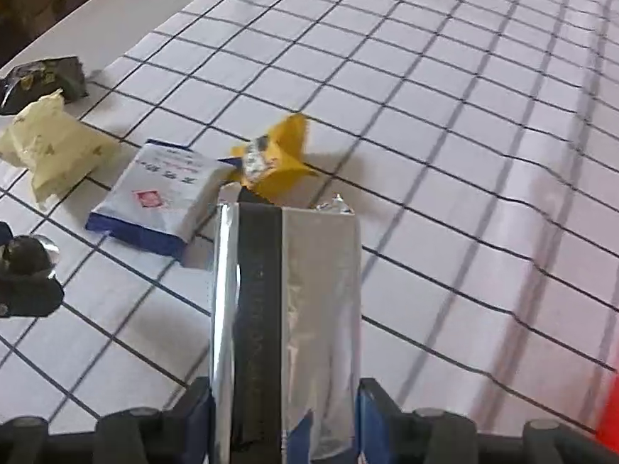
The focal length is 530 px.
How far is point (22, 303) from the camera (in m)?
0.20
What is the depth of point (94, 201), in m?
0.32
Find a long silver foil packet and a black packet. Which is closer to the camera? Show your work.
Long silver foil packet: pixel (288, 267), depth ≈ 14.3 cm
Black packet: pixel (32, 82), depth ≈ 35.0 cm
Depths: 14.3 < 35.0
Closer to the camera: long silver foil packet
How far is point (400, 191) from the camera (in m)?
0.32
